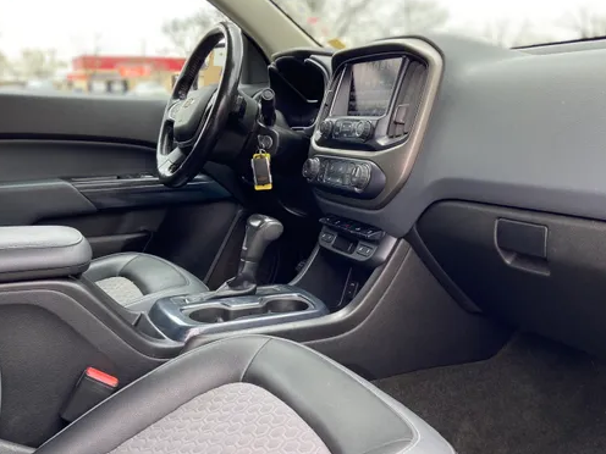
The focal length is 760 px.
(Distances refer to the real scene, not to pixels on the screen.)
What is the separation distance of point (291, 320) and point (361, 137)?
45 cm

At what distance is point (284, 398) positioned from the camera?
3.60ft

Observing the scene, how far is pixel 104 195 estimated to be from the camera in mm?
2472

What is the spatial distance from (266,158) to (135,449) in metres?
1.01

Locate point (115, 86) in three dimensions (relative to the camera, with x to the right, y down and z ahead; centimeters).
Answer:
(-60, -45, 248)

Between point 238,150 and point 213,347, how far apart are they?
822 mm

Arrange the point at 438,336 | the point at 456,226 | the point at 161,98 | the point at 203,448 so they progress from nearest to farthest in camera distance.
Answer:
the point at 203,448 < the point at 456,226 < the point at 438,336 < the point at 161,98

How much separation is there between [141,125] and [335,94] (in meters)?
0.88

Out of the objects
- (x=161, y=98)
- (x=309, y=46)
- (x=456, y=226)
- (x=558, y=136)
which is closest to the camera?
(x=558, y=136)

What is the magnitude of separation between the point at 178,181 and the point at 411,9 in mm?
768

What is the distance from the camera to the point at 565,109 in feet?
4.11

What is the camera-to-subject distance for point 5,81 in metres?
2.34

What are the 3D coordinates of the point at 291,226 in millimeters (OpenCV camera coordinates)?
(-34, -1, 2285)

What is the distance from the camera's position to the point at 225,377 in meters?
1.19

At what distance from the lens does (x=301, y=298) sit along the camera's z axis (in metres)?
1.88

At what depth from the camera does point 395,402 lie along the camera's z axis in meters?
1.04

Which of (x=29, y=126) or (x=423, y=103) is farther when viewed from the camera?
(x=29, y=126)

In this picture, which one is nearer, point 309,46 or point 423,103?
point 423,103

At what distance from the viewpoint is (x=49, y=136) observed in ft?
7.95

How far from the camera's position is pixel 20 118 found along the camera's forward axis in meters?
2.38

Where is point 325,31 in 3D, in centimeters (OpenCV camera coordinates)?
(7, -57, 225)

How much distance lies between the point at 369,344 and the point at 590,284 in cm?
63
